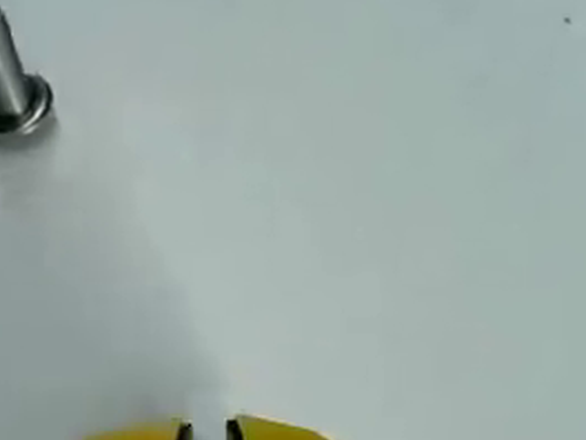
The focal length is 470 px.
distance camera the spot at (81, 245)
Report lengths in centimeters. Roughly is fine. 17 cm, roughly.
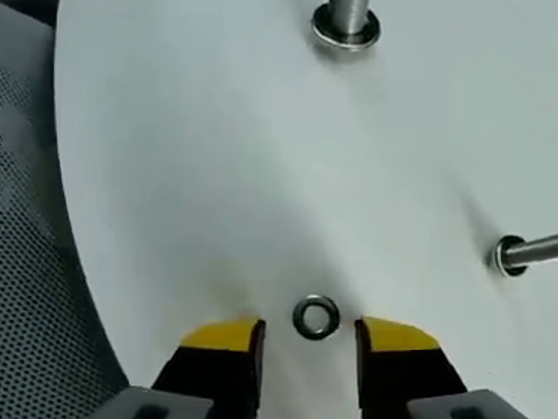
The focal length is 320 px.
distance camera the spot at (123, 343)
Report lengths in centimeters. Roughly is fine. 13 cm, roughly.
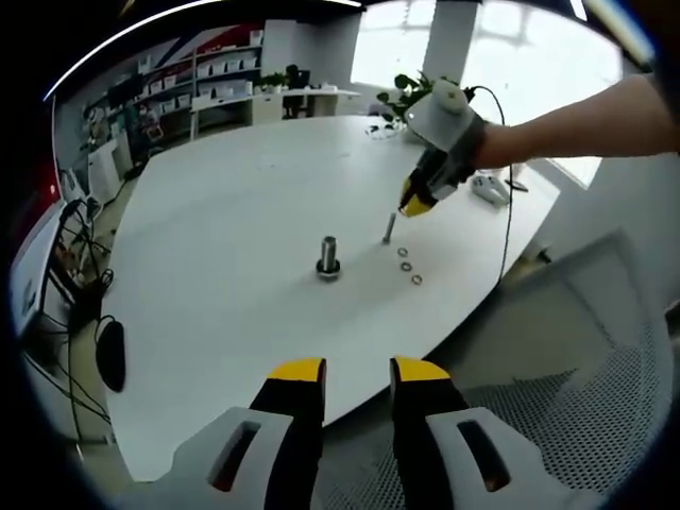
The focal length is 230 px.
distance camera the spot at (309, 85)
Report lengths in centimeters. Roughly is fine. 276 cm, roughly.
